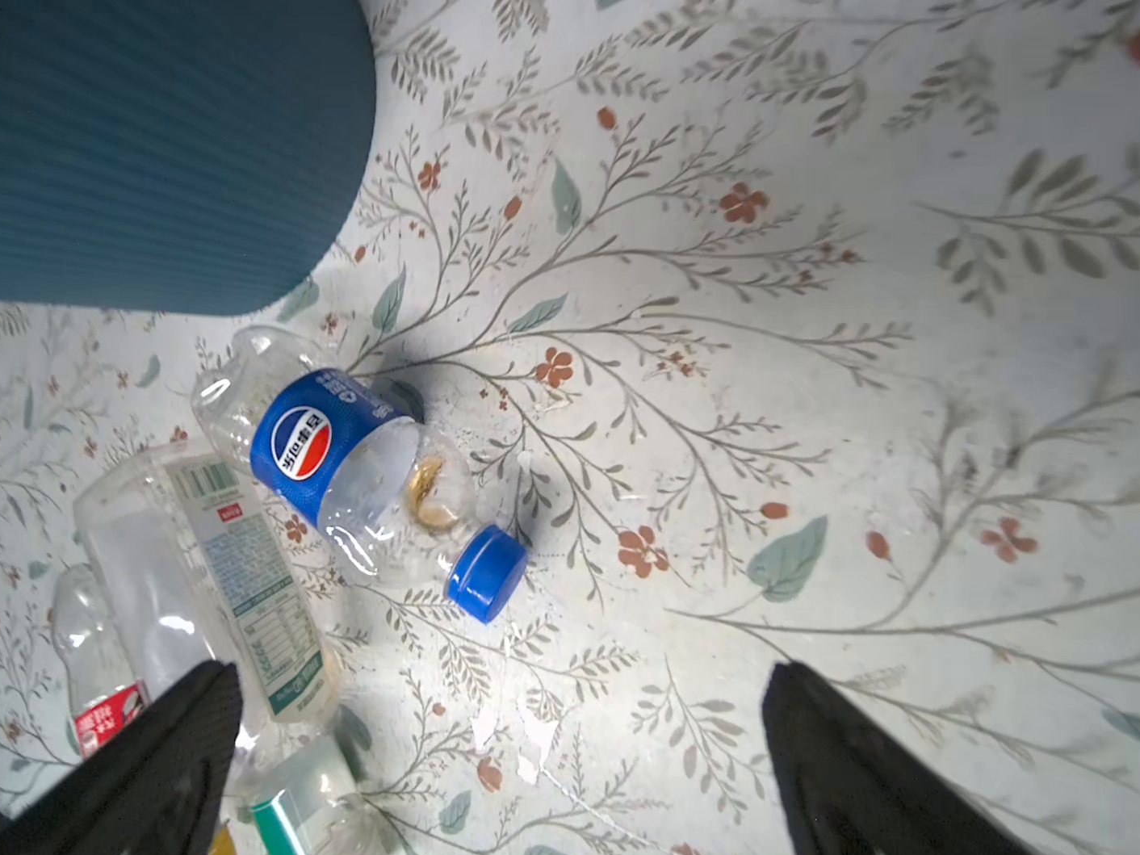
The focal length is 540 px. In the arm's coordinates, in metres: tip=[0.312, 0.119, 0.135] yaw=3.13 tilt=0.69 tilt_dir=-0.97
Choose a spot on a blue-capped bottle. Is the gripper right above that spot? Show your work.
Blue-capped bottle: at (366, 469)
Going straight down, the gripper lands at: (639, 549)
Offset right in the picture ~ -0.091 m
Offset up in the picture ~ 0.030 m
Picture right, in the arm's axes = (cos(yaw), sin(yaw)) = (cos(3.13), sin(3.13)) = (-1.000, 0.012)
Picture up, in the arm's axes = (-sin(yaw), cos(yaw)) = (-0.012, -1.000)
Move = offset right * picture right + offset up * picture up = -0.091 * (-1.000, 0.012) + 0.030 * (-0.012, -1.000) = (0.091, -0.031) m
Goal = tip + move = (0.312, 0.119) + (0.091, -0.031) = (0.403, 0.088) m
Length of the move = sqrt(0.091**2 + (-0.031)**2) = 0.096 m
Lined up (within 0.02 m)? 0.096 >= 0.02, so no
